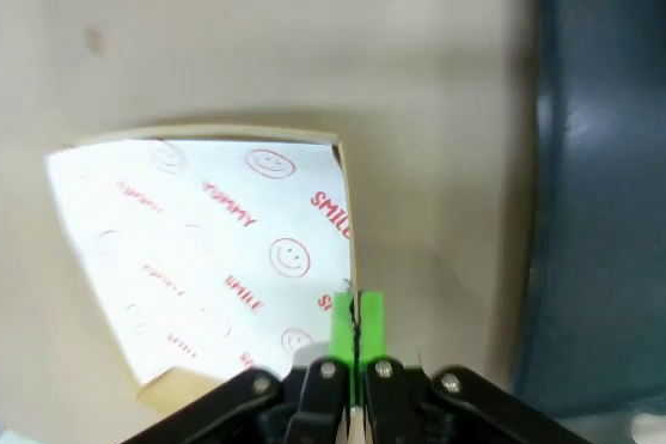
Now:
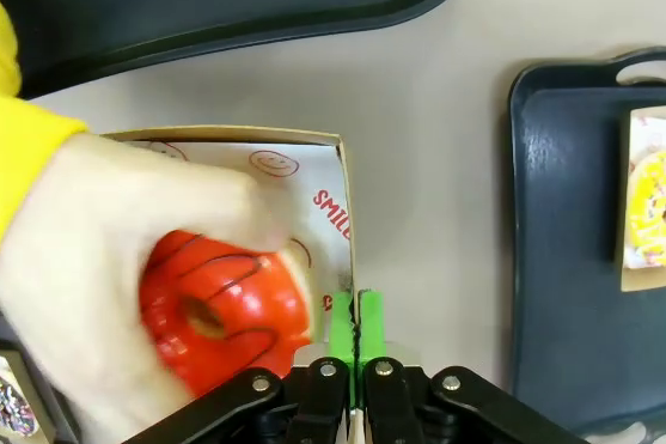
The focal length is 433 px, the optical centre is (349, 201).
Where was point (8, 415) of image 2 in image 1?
out of view
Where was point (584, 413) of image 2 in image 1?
[643, 369]
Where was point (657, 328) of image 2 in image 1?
out of view
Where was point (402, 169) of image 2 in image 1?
out of view
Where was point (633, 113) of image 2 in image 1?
out of view
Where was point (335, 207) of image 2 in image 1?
moved
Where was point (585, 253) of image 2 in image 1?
[655, 49]
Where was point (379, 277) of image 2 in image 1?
[302, 42]
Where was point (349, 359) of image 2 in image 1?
on the gripper
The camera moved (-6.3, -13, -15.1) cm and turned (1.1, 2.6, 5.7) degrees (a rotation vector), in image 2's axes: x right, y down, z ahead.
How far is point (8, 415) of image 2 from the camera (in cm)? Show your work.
Match in image 1: out of view, so can't triangulate
Depth ≈ 37.4 cm
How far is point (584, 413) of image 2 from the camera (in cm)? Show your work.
Match in image 1: (643, 369)
Lens distortion: too large to triangulate
Depth ≈ 36.3 cm
